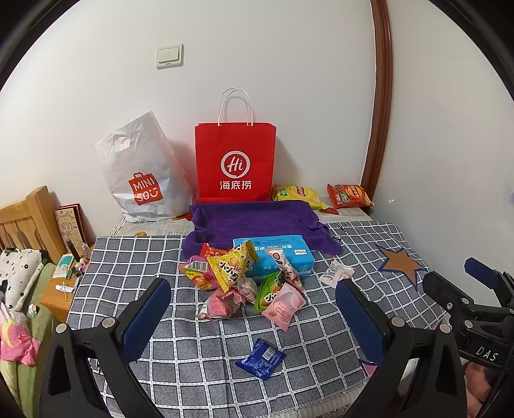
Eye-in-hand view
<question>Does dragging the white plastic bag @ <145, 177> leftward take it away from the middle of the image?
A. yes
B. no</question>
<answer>A</answer>
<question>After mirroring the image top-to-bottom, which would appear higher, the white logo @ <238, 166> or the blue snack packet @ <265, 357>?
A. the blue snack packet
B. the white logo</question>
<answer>A</answer>
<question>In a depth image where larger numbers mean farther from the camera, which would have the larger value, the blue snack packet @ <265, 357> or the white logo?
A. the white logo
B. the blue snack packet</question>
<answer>A</answer>
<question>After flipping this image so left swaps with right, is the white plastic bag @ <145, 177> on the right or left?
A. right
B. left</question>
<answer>A</answer>
